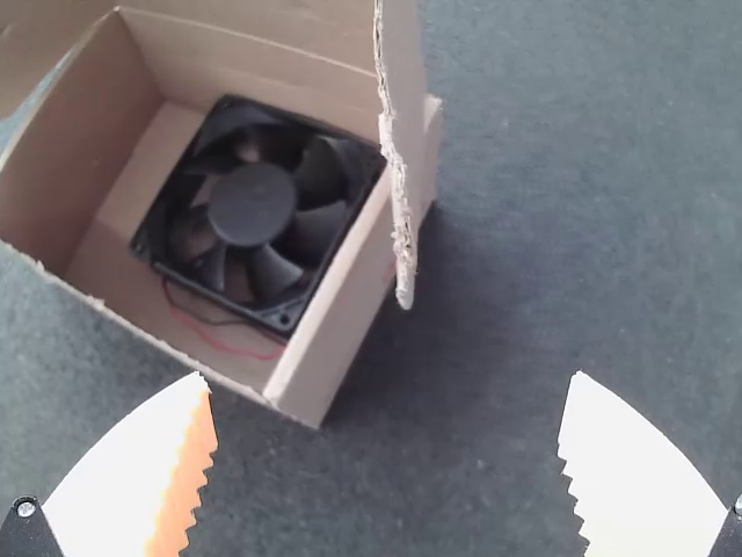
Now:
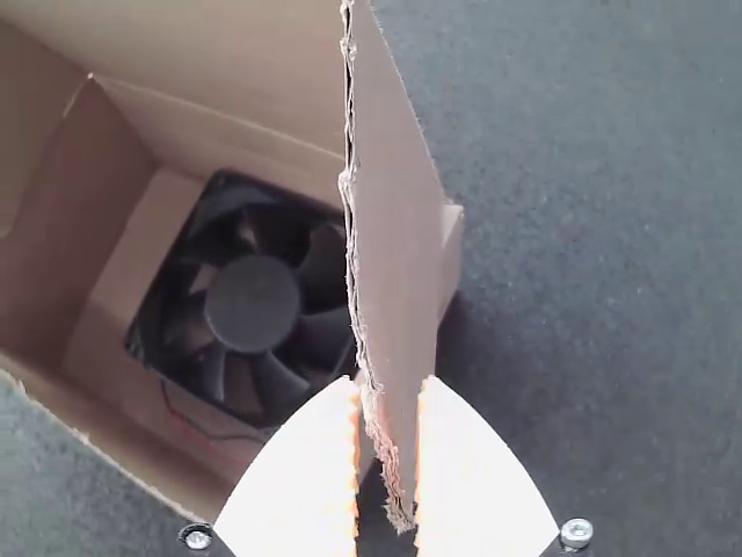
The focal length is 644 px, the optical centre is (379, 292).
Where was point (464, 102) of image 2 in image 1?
[435, 47]
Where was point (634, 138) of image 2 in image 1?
[588, 75]
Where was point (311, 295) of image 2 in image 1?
[304, 197]
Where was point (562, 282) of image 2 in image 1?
[527, 191]
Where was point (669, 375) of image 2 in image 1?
[630, 272]
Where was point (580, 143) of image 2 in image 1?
[538, 78]
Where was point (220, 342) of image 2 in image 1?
[222, 240]
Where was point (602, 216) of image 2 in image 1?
[560, 137]
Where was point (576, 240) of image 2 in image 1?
[538, 157]
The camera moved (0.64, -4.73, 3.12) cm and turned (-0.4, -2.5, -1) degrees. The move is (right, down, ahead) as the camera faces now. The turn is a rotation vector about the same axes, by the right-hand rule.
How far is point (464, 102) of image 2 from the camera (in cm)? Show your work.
In image 1: (435, 47)
Lens distortion: too large to triangulate
Depth by eye ~ 31.2 cm
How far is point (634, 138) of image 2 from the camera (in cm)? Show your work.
In image 1: (588, 75)
Lens distortion: too large to triangulate
Depth by eye ~ 29.7 cm
